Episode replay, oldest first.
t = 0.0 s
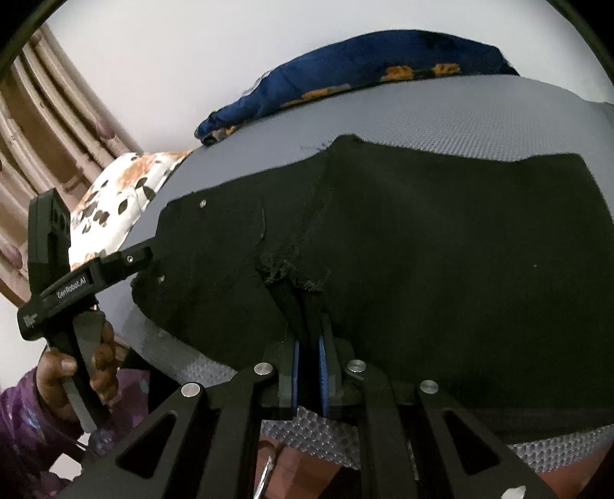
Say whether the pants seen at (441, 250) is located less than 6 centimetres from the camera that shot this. No.
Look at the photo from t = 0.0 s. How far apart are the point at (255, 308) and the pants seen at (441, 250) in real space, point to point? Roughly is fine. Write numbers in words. Thirteen centimetres.
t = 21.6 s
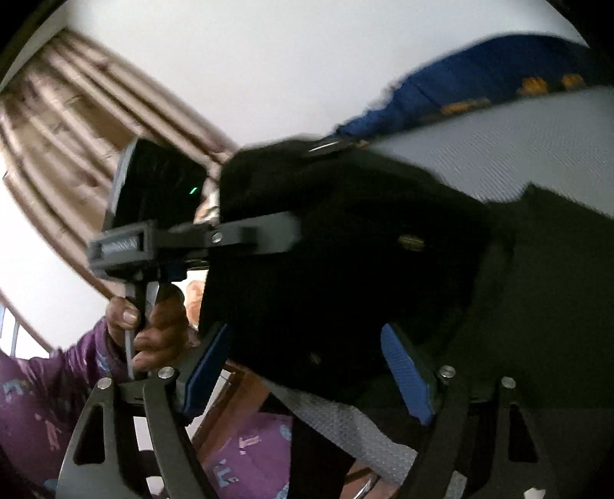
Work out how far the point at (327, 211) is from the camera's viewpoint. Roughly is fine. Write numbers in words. Twelve centimetres.
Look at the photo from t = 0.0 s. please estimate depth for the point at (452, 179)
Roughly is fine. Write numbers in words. Fifteen centimetres.
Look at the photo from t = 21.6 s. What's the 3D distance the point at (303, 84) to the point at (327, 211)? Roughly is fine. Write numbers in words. Sixty-nine centimetres.
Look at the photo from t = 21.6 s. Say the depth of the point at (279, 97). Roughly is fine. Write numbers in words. Sixty-six centimetres.
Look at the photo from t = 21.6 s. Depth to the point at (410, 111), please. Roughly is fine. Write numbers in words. Thirty-nine centimetres.
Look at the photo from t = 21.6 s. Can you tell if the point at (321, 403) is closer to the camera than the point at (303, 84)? Yes.
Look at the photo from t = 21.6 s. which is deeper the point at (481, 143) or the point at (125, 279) The point at (481, 143).
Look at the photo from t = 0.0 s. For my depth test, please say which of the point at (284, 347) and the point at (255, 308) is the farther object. The point at (255, 308).
